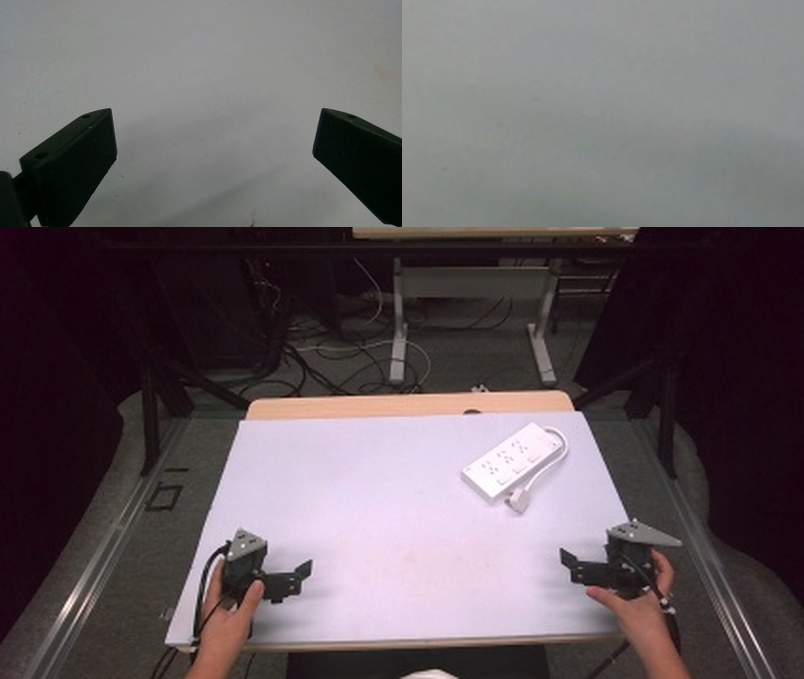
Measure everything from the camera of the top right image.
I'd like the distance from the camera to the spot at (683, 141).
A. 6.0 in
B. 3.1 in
A.
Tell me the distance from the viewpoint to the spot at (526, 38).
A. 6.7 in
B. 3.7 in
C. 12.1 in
A.
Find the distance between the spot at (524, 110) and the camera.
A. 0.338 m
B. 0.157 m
B.
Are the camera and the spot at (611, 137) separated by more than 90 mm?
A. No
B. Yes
B.
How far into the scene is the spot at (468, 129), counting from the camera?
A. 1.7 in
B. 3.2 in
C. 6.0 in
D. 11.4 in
C.
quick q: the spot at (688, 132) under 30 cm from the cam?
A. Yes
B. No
A.
